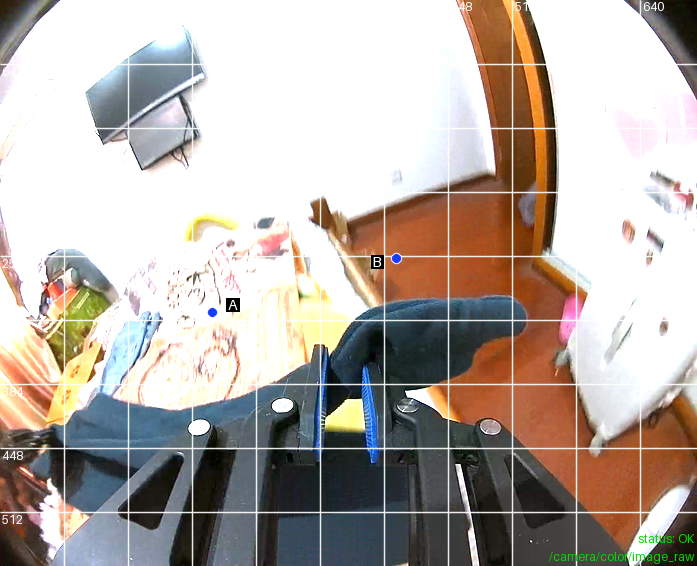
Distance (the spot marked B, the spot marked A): 42.4 in
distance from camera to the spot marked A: 20.5 in
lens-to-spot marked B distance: 55.6 in
